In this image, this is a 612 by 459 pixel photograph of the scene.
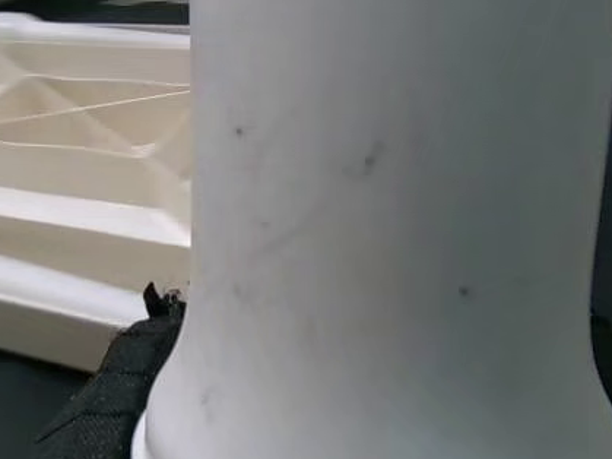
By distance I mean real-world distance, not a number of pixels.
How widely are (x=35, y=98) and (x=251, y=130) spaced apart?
41.7cm

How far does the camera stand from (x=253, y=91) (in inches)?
2.39

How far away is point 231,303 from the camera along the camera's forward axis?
0.062 meters

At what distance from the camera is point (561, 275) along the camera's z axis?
0.198 feet

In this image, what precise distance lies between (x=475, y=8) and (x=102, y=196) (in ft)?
0.998

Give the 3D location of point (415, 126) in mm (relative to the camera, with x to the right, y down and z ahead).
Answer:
(10, -9, 55)

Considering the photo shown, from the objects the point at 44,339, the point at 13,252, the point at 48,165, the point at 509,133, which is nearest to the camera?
the point at 509,133

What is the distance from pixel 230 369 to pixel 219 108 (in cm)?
2.7

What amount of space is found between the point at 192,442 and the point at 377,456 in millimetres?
19

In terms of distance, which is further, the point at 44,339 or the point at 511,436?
the point at 44,339

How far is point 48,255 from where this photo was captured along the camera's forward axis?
0.920 feet

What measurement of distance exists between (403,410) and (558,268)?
0.021m

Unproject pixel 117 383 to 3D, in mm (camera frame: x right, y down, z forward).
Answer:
(-23, 19, 72)

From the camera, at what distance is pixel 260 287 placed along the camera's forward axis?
61 millimetres

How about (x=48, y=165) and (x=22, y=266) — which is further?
(x=48, y=165)

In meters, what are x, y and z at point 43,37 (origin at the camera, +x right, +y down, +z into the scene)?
(-0.221, -0.162, 0.502)

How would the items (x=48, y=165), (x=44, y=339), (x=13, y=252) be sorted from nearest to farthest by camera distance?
(x=44, y=339) < (x=13, y=252) < (x=48, y=165)

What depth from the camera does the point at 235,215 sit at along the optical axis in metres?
0.063

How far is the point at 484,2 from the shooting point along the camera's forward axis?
5.3 centimetres

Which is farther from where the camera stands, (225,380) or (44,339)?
(44,339)

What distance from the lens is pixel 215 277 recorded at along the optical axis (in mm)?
64

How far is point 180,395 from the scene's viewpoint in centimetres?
6.3
